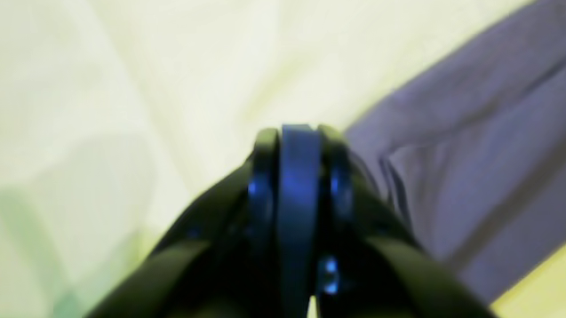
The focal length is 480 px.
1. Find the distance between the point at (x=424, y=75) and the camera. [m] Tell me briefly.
The camera is 0.292 m from the point at (x=424, y=75).
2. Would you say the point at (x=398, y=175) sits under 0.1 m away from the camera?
No
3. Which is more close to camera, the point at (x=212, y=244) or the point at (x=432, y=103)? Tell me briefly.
Pretty sure it's the point at (x=212, y=244).
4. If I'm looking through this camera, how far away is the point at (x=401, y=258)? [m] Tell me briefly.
It's about 0.080 m away.
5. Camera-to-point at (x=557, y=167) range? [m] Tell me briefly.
It's roughly 0.317 m from the lens.
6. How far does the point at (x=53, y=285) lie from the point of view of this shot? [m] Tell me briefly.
Estimated at 0.201 m.
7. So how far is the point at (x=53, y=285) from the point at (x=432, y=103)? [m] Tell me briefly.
Close to 0.223 m.
